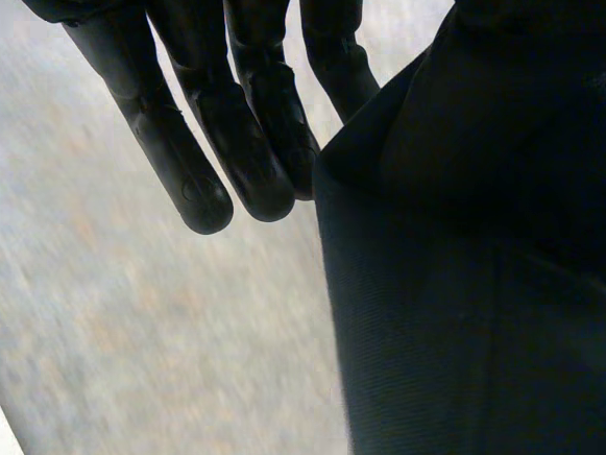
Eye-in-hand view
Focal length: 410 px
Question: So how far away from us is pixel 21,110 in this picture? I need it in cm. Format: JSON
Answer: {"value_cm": 70}

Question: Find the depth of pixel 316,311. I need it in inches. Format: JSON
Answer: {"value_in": 30}

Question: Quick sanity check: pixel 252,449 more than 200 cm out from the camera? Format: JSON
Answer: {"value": false}

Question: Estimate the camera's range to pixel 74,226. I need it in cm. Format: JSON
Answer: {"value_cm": 70}

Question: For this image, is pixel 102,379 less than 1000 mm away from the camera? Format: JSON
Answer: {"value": true}

